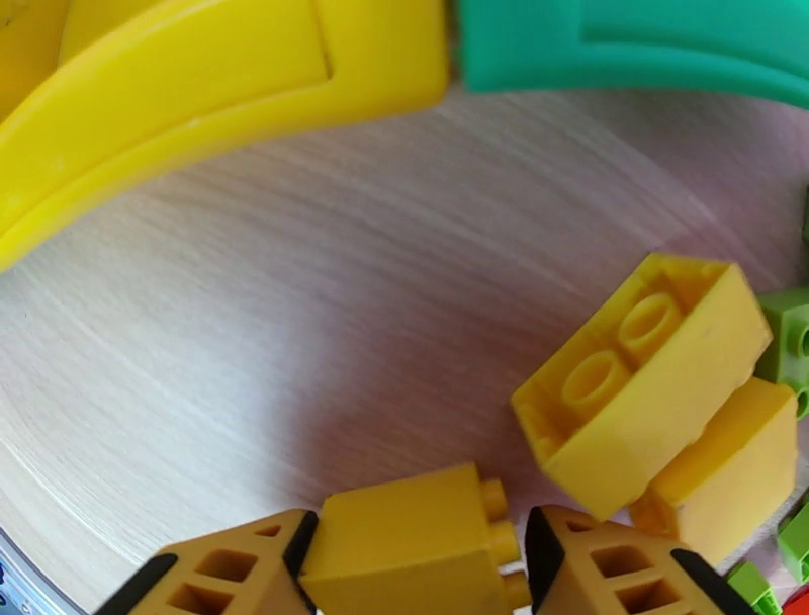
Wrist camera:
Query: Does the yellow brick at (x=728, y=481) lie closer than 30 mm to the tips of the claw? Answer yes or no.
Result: no
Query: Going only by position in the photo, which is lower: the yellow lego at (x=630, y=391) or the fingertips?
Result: the fingertips
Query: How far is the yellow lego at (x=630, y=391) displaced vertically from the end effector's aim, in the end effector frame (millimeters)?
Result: up: 47
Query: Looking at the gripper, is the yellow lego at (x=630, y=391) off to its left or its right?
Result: right
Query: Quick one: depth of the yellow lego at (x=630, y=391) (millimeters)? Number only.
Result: 60
